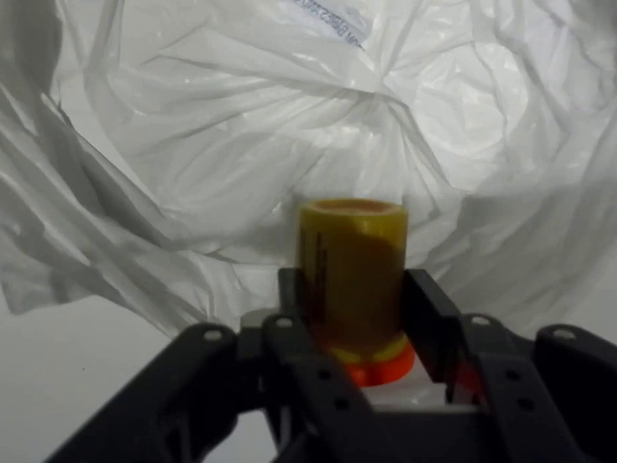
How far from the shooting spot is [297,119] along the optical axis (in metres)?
0.230

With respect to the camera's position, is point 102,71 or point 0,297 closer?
point 102,71

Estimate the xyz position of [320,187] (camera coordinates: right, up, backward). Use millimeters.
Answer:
(6, 22, -240)

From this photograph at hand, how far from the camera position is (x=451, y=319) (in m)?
0.135

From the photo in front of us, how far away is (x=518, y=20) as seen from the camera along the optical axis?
0.691 feet

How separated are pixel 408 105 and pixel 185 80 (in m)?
0.104

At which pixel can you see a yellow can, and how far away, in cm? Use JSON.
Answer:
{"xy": [354, 258], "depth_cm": 15.2}

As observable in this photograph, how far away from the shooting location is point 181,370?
4.03 inches

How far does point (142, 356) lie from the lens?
309mm

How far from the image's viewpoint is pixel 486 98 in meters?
0.224

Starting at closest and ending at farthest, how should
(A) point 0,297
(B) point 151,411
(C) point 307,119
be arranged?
(B) point 151,411
(C) point 307,119
(A) point 0,297

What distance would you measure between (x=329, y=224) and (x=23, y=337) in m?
0.264

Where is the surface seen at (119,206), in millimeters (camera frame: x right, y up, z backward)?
(-98, 13, -243)

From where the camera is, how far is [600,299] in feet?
0.879

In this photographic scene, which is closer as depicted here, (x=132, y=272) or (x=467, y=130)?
(x=132, y=272)

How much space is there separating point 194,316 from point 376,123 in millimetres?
125

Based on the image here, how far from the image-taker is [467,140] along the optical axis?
9.12 inches

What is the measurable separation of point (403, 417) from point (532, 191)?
0.174 meters
